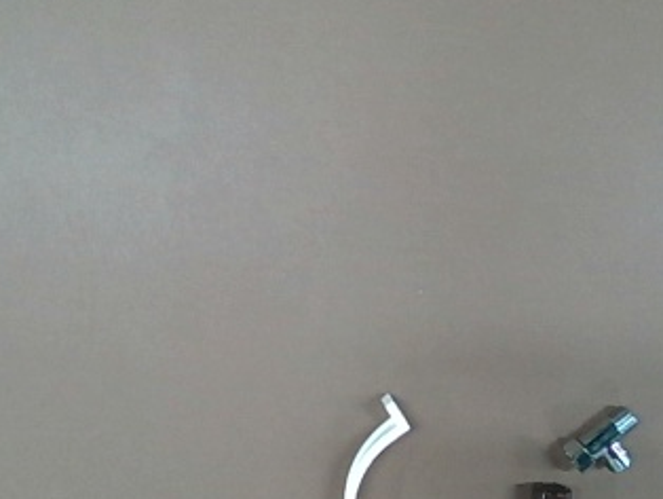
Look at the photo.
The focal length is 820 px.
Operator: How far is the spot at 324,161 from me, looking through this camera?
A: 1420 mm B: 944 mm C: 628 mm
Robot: C
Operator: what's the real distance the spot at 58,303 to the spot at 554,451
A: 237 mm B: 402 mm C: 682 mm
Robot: B
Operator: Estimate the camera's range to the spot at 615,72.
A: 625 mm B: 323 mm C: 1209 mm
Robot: A
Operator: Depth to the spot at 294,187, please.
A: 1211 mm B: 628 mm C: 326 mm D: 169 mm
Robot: B
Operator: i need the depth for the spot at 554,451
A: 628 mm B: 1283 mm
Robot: A
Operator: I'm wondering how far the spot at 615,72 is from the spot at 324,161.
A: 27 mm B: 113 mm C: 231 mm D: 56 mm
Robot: C
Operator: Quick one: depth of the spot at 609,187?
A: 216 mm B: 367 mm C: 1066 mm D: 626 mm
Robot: D
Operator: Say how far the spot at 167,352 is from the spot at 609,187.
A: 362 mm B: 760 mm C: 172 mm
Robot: A
